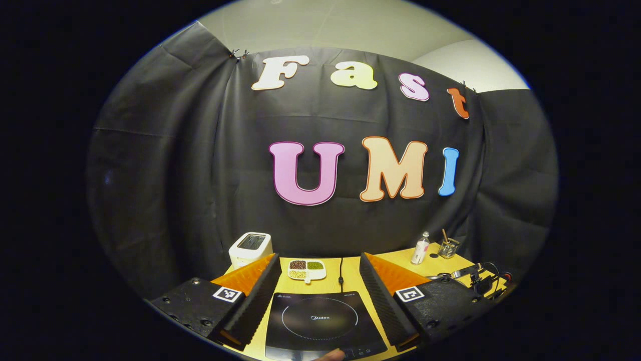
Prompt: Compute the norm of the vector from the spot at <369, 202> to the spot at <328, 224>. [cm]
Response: 20.7

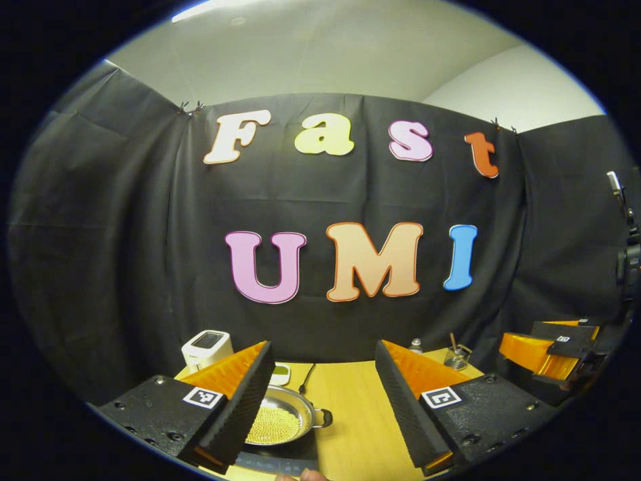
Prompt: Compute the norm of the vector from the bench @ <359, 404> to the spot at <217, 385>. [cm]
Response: 65.3

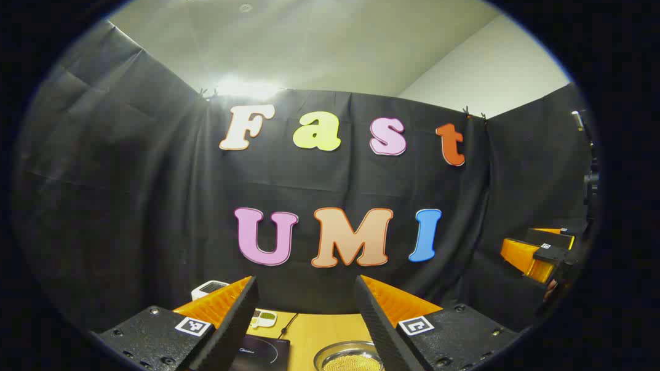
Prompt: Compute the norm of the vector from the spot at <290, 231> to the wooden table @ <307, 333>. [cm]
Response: 52.7

